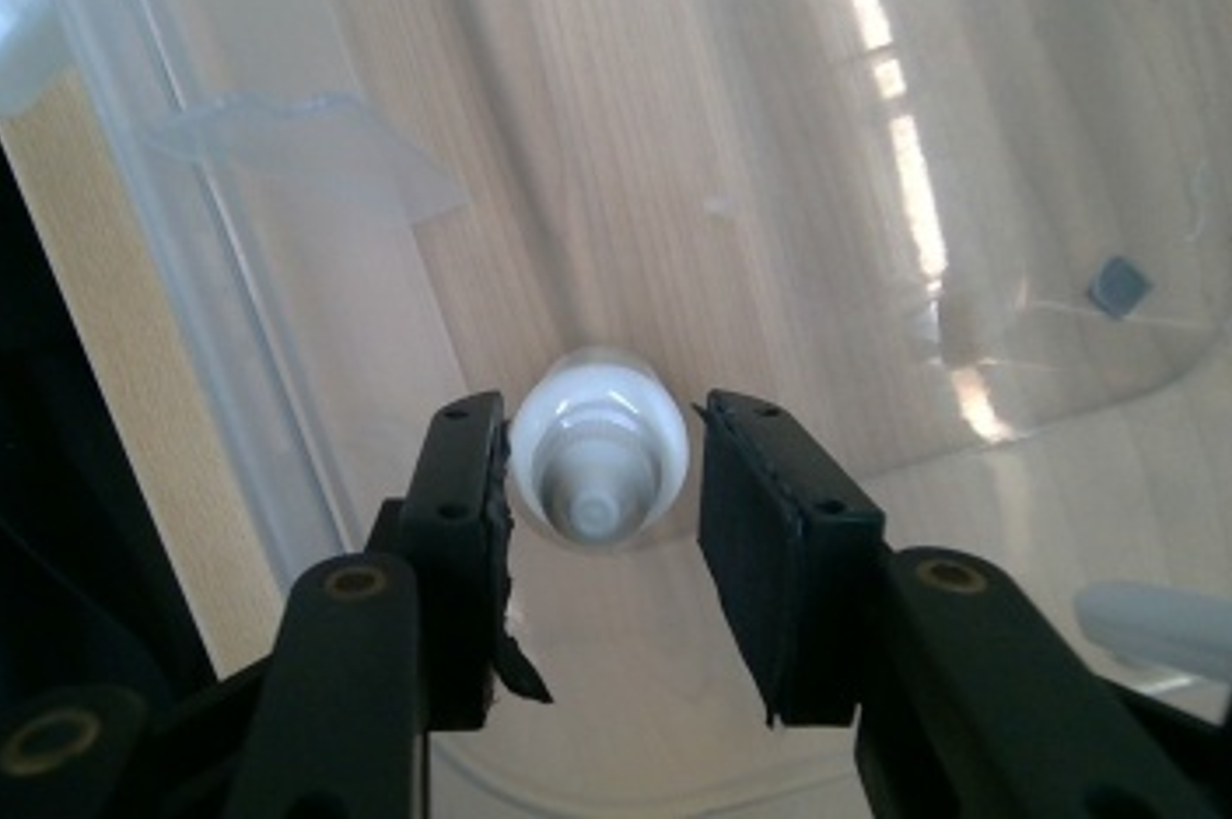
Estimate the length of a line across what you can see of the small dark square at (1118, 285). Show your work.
Real size ≈ 1.2 cm
Edges: (1096, 308), (1135, 269)
Size in the image = √((1135 − 1096)² + (308 − 269)²) = 55 px
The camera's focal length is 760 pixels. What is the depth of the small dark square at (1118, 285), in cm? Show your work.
Depth = focal length × real size / size in the image = 760 × 1.2 / 55 = 16.6 cm
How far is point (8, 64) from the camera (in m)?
0.104
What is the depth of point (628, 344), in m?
0.179
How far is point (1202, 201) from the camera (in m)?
0.166
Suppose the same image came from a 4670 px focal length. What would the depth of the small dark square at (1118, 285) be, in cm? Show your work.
Depth = focal length × real size / size in the image = 4670 × 1.2 / 55 = 101.9 cm
